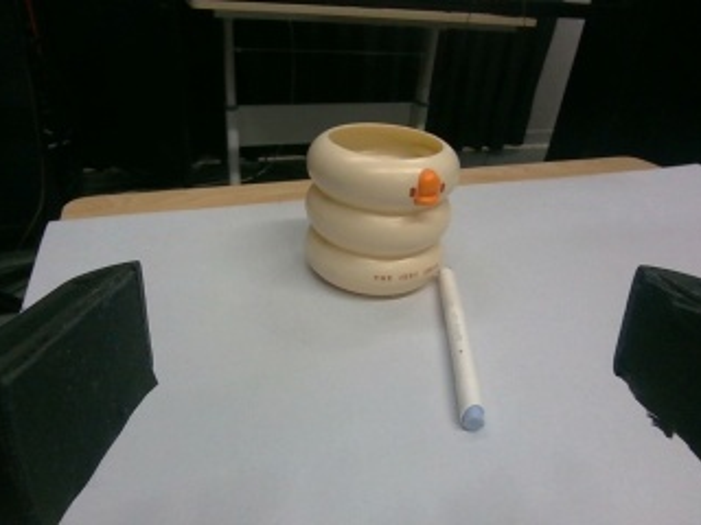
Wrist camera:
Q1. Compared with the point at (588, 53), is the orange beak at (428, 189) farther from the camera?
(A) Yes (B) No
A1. (B) No

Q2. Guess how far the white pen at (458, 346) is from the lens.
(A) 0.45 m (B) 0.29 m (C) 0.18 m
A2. (B) 0.29 m

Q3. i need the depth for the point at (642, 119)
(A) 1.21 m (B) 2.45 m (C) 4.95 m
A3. (A) 1.21 m

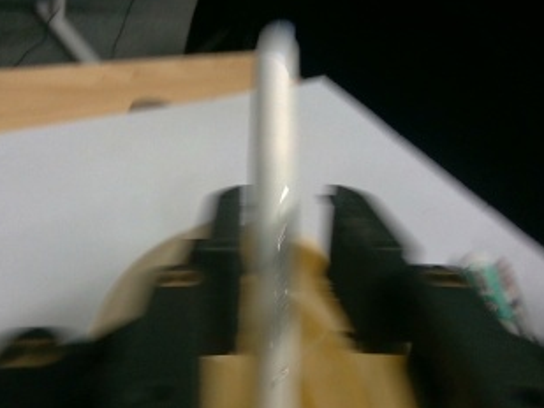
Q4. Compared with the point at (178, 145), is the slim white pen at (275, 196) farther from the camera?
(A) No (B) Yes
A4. (A) No

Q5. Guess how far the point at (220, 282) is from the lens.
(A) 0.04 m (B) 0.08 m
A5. (B) 0.08 m

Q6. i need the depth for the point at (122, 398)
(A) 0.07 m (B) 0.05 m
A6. (B) 0.05 m

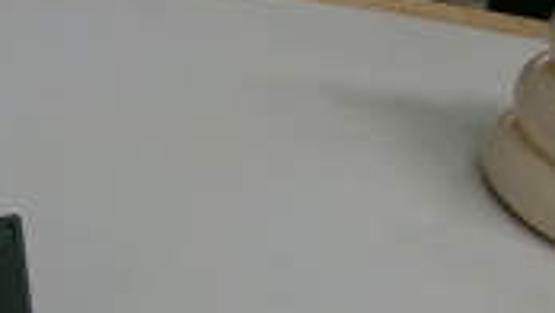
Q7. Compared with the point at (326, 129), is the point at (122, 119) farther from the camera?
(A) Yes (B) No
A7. (B) No

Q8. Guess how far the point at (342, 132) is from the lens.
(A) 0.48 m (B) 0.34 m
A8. (B) 0.34 m

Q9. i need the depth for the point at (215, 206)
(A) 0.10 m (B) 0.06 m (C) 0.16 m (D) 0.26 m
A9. (D) 0.26 m

